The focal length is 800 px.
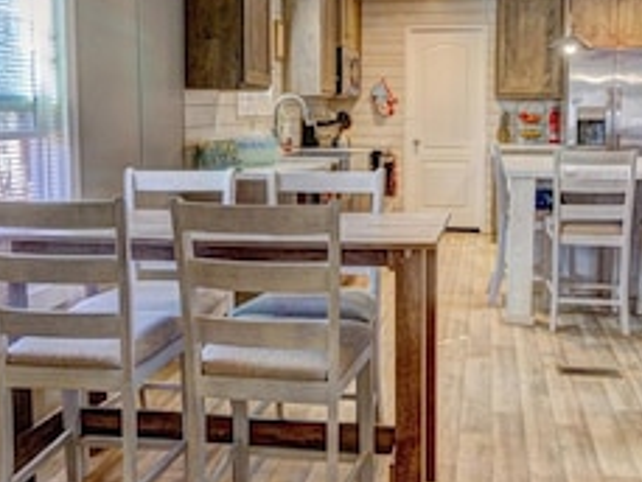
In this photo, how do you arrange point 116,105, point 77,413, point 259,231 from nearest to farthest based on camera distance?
point 259,231
point 77,413
point 116,105

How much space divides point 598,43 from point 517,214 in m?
3.12

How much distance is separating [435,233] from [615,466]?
1215mm

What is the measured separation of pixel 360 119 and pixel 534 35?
1.85 metres

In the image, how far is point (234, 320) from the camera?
81.9 inches

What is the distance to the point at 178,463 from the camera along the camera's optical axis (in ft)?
9.73

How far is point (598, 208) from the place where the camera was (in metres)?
4.52

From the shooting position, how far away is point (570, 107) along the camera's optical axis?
712cm

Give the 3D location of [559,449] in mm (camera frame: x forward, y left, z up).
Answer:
(2999, -892, -770)

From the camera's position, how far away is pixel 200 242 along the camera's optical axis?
2.31 meters

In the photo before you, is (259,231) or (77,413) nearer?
(259,231)

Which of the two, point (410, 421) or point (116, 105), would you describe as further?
point (116, 105)

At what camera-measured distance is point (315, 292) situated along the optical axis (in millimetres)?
1994

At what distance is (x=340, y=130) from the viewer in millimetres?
7542

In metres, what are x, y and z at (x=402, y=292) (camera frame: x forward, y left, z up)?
(2.24, -0.23, -0.14)

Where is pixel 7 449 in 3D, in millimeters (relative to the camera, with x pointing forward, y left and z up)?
(2255, 852, -564)

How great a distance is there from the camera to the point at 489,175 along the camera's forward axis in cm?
779

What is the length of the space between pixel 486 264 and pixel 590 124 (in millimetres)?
1850

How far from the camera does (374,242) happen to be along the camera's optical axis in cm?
219

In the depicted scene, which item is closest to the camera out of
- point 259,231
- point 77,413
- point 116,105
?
point 259,231

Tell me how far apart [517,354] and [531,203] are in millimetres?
936

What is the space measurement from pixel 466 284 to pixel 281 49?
7.39ft
